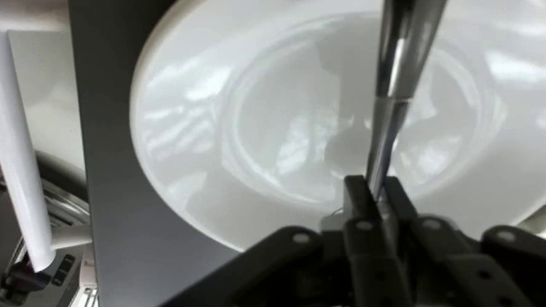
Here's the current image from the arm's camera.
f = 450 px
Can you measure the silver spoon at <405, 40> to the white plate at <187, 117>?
roughly 0.085 m
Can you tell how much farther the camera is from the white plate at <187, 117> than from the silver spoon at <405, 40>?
0.050 m farther.
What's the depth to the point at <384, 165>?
I'd estimate 0.159 m.
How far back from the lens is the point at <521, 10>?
0.132 m or so.
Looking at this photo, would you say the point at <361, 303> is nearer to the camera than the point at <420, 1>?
yes
